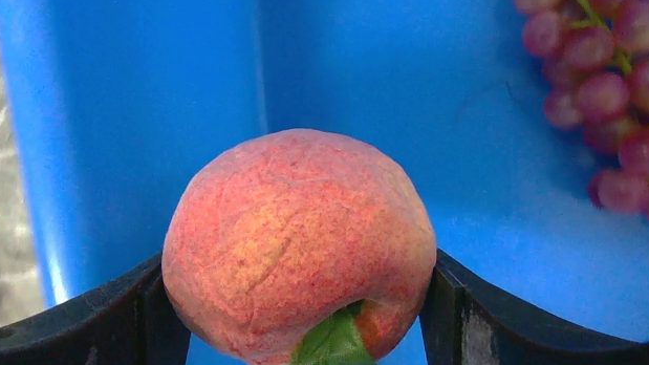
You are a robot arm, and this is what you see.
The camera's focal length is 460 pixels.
[request] For an observer way out past the pink-red plastic peach at pixel (295, 213) and the grapes at pixel (630, 63), facing the camera, which would be the background object, the pink-red plastic peach at pixel (295, 213) or the grapes at pixel (630, 63)?
[reply] The pink-red plastic peach
[request] Where, right or left, would the blue bin at pixel (137, 105) be in a top-bottom flipped copy of the picture?
[reply] Left
[request] To list the grapes at pixel (630, 63) after the pink-red plastic peach at pixel (295, 213) when naming things across the image from one edge to the other, which edge, right or left, do you begin at?
[reply] Left
[request] Of the statements the grapes at pixel (630, 63) is nearer or the pink-red plastic peach at pixel (295, 213) is nearer, regarding closeness to the lens, which one is an error?
[reply] The grapes is nearer
[request] If you cropped rows off the top of the photo one at a time, which of the grapes at pixel (630, 63) or the pink-red plastic peach at pixel (295, 213) would disappear first?
[reply] The grapes
